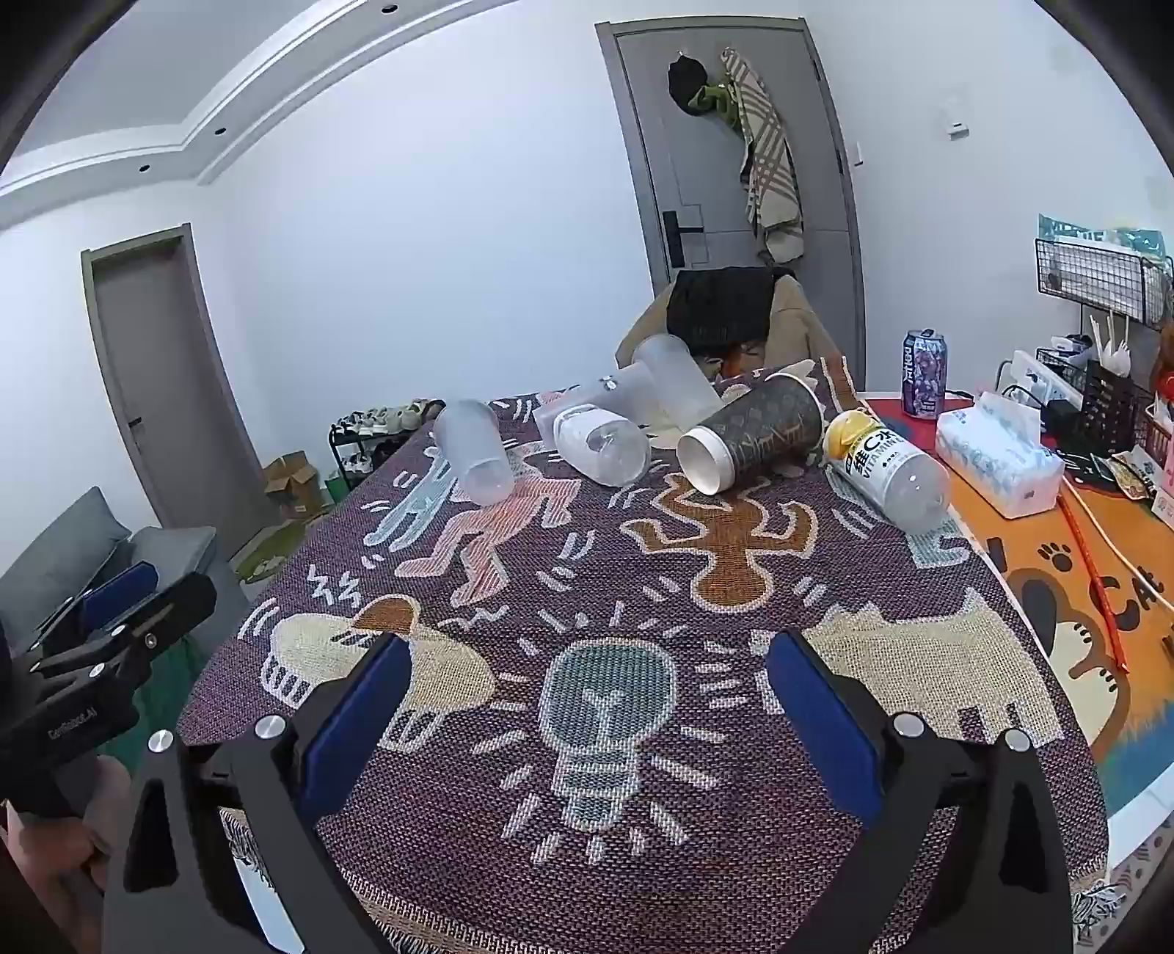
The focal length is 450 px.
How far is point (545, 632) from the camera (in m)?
0.30
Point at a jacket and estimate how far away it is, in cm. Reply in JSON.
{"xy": [723, 308], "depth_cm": 98.2}
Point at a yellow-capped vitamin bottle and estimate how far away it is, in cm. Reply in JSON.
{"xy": [888, 466], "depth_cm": 29.5}
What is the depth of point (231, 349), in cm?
200.3
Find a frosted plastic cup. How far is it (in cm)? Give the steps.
Pixel: (473, 451)
Endpoints: (450, 466), (500, 436)
Size in pixels = √((500 - 450)² + (466 - 436)²) = 58 px
True size ≈ 6.6 cm
Depth = focal length × true size / size in pixels = 450 × 6.6 / 58 = 51.2 cm
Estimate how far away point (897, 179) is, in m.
0.90
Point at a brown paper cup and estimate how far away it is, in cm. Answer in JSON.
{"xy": [756, 433], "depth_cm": 38.0}
